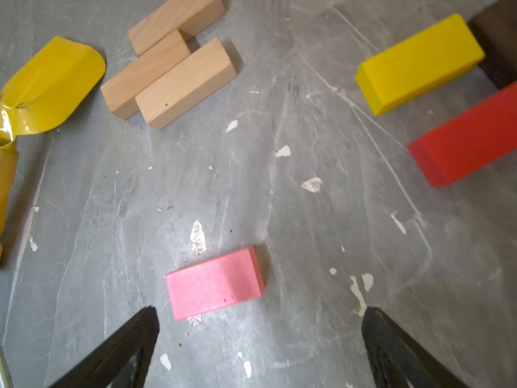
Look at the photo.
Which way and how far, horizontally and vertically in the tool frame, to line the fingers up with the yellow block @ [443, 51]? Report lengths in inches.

Move 4.3 in right and 4.0 in up.

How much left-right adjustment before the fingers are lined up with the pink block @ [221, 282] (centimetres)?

2.2 cm left, more or less.

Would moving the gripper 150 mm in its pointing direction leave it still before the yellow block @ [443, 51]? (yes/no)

No.

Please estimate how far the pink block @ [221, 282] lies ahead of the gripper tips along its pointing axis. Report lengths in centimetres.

3.8 cm from the fingertips.

